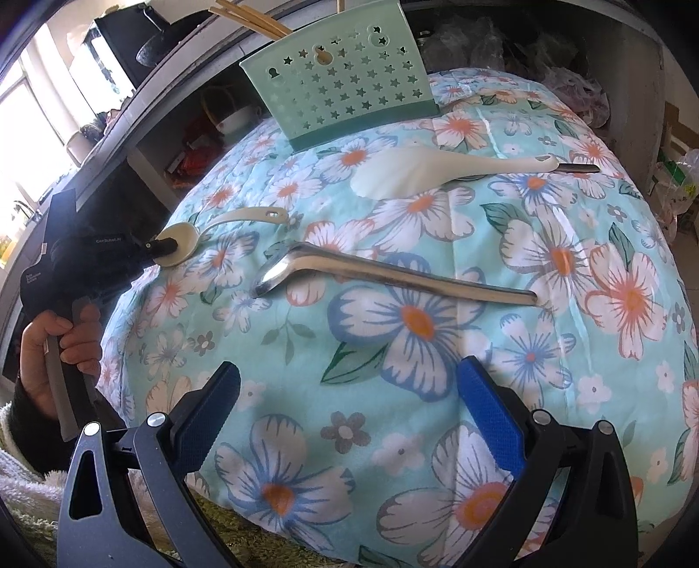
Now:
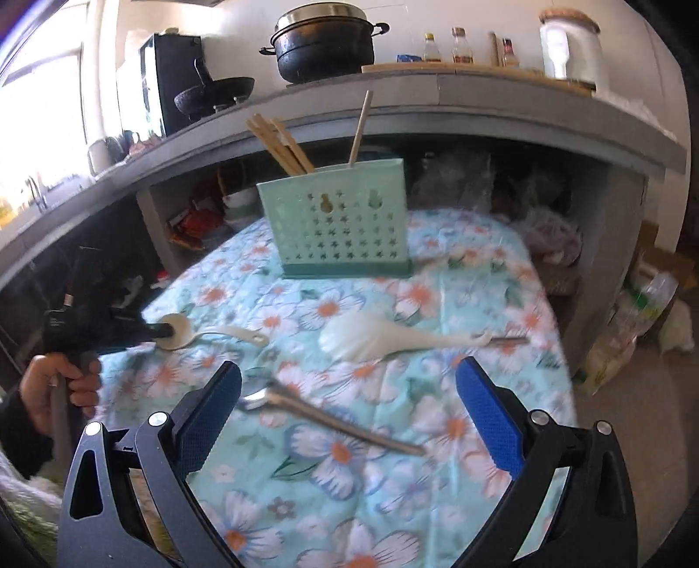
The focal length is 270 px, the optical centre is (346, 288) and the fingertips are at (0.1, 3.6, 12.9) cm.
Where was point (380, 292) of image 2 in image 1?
[412, 129]
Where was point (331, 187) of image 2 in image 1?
[324, 36]
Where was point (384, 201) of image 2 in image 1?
[390, 37]
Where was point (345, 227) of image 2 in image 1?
[352, 74]
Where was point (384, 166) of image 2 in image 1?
[379, 1]
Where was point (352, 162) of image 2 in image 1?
[341, 9]
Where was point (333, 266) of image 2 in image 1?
[349, 122]
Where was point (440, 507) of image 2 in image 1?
[575, 380]
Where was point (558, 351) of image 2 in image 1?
[631, 182]
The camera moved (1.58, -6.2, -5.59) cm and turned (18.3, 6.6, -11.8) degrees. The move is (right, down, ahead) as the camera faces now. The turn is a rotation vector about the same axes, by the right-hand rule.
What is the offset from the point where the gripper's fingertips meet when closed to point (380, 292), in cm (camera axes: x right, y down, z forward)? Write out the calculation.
In image 1: (412, 129)
Lens distortion: too large to triangulate
Depth by eye ~ 30.3 cm
Right of the camera = (x - centre x) * depth / focal length = (380 - 346) * 30.3 / 270 = 3.8 cm
Down from the camera = (y - centre y) * depth / focal length = (292 - 288) * 30.3 / 270 = 0.4 cm
From the fingertips = (right, down, depth) - fingertips = (3.8, 0.4, 30.3) - (0.1, 3.6, 12.9) = (3.7, -3.2, 17.4) cm
Would closing now pinch that exact spot? no
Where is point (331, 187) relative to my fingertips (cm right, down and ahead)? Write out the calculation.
In image 1: (324, 36)
Lens distortion: too large to triangulate
Depth by eye ~ 29.6 cm
Right of the camera ~ -1.7 cm
Down from the camera ~ -11.7 cm
From the fingertips = (right, down, depth) - fingertips = (-1.7, -11.7, 29.6) - (0.1, 3.6, 12.9) = (-1.8, -15.3, 16.7) cm
Would closing now pinch that exact spot? no
